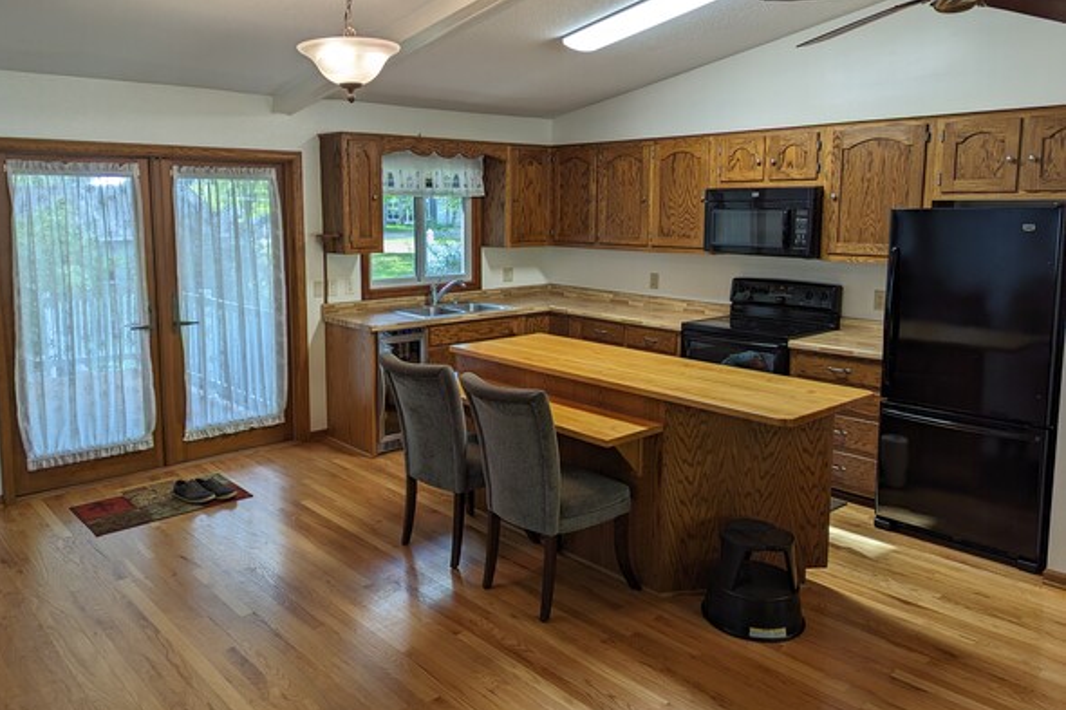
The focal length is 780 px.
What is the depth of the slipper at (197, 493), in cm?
441.4
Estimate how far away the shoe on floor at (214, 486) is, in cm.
452.0
